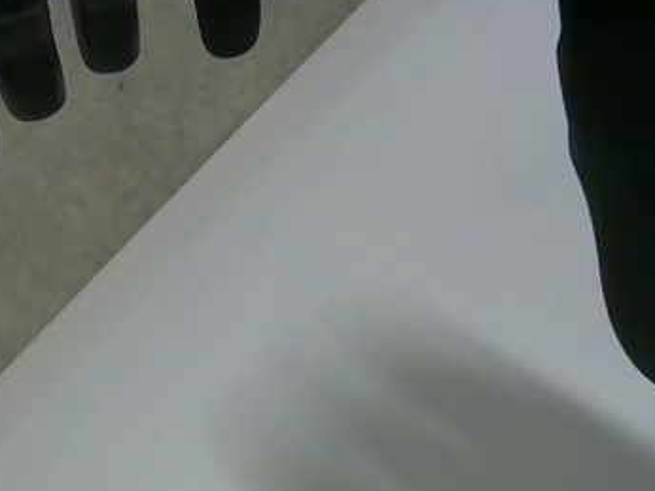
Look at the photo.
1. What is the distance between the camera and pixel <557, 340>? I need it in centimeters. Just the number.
27.2
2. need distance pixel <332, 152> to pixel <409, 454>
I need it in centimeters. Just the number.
28.4
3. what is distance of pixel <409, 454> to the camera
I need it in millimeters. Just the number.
275
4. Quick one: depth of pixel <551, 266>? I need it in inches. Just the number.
12.0
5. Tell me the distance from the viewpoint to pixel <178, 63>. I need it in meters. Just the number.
0.655
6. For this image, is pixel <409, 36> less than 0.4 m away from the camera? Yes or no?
No
